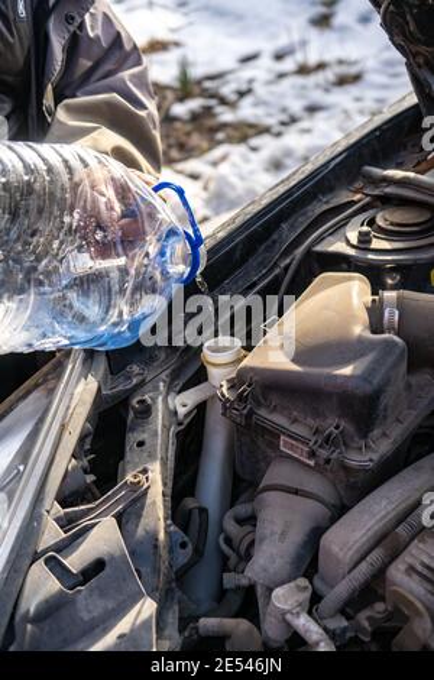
<question>what is distance of the rubber hose at pixel column 371, row 566 to the camera</question>
<answer>Seen from the camera, the rubber hose at pixel column 371, row 566 lies at a depth of 4 feet.</answer>
<question>Does the metal bracket at pixel column 106, row 502 measure less than 0.044 feet from side to side? Reply YES or NO.</question>
<answer>NO</answer>
<question>Straight-line distance, the rubber hose at pixel column 371, row 566 to the white plastic tube at pixel column 213, row 473?</question>
<answer>In the real scene, the rubber hose at pixel column 371, row 566 and the white plastic tube at pixel column 213, row 473 are separated by 1 foot, point to point.</answer>
<question>Could you estimate how far the metal bracket at pixel column 106, row 502 is from the camera?</question>
<answer>The metal bracket at pixel column 106, row 502 sits 5 feet from the camera.</answer>
